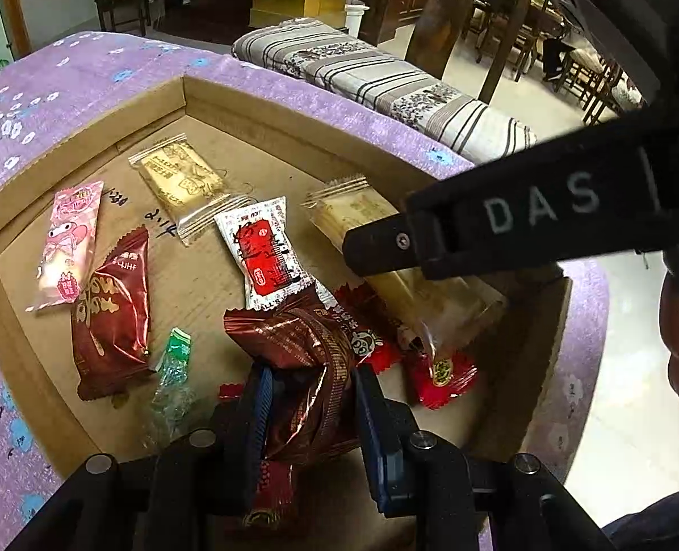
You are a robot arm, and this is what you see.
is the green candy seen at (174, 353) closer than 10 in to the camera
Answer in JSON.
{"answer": true}
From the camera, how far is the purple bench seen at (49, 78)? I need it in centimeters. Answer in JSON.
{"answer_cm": 29.8}
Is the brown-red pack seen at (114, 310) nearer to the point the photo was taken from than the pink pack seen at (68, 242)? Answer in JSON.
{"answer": true}
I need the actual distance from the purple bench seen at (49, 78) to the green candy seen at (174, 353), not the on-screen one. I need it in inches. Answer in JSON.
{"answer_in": 19.0}
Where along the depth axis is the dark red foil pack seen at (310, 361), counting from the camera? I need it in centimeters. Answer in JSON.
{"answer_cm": 10.6}
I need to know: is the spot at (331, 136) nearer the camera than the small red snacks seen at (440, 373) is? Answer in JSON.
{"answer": false}
